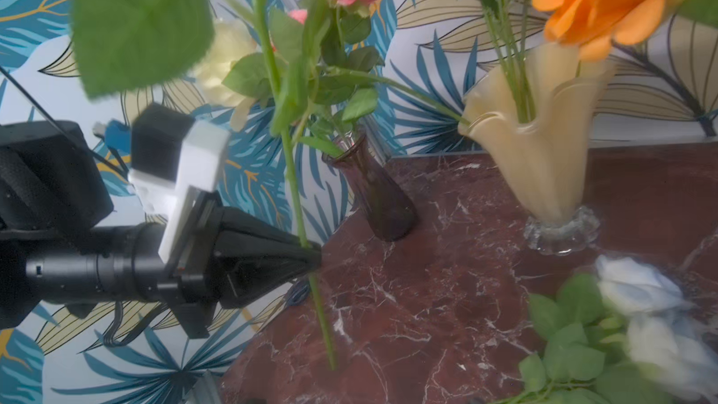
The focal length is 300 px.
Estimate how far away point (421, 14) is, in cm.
56.6
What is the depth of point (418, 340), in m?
0.465
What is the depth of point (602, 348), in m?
0.295
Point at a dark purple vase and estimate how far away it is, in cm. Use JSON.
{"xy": [380, 195], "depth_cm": 59.3}
